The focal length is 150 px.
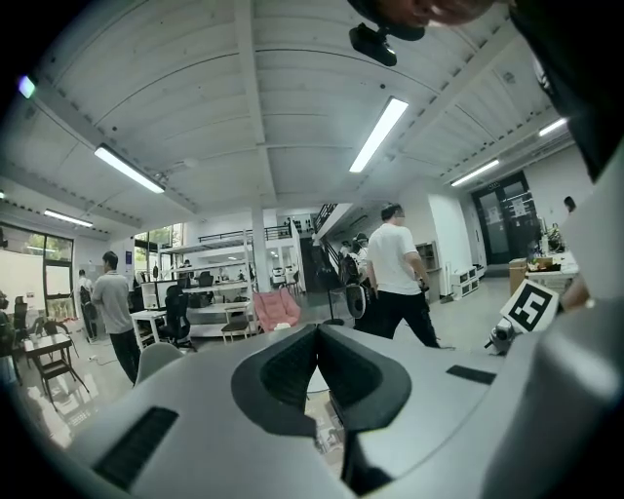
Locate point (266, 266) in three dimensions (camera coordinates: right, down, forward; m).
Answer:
(-0.992, 0.310, 2.909)

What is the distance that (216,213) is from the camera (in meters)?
2.937

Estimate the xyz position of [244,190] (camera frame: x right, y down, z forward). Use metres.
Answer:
(-1.464, -1.256, 2.738)

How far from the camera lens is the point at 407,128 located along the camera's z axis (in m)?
1.547

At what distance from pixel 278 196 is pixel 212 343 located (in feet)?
10.772

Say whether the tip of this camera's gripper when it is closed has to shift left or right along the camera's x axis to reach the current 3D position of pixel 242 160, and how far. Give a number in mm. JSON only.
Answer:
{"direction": "left", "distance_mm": 1123}

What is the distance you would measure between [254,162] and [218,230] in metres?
5.265

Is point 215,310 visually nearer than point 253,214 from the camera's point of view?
Yes

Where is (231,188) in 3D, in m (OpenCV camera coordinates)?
(-1.655, -1.244, 2.556)

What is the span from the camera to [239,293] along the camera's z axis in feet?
14.235

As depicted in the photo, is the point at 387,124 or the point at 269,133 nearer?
the point at 387,124

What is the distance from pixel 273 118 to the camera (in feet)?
4.372

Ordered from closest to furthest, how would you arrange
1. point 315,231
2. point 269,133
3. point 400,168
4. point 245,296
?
point 269,133
point 400,168
point 245,296
point 315,231

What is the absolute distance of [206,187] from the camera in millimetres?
2298

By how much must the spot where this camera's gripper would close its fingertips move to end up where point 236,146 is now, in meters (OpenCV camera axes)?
(-1.083, -1.484, 1.509)

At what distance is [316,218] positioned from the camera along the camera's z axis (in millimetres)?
5387

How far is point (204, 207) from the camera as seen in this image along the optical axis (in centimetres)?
285.8

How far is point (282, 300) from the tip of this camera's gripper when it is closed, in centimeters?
262.6

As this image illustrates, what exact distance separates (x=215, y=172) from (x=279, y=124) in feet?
4.498

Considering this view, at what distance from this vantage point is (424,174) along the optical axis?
2794 millimetres

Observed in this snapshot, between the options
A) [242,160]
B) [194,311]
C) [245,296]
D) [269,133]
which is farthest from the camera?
[245,296]

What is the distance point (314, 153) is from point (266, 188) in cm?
127.6

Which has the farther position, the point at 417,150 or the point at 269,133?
the point at 417,150

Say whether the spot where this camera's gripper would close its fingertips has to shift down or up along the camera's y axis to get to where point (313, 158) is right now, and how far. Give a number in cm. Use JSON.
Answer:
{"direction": "up", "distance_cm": 157.6}

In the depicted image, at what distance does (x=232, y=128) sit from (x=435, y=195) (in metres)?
4.142

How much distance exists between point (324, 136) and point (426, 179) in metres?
2.786

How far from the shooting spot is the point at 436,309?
2289mm
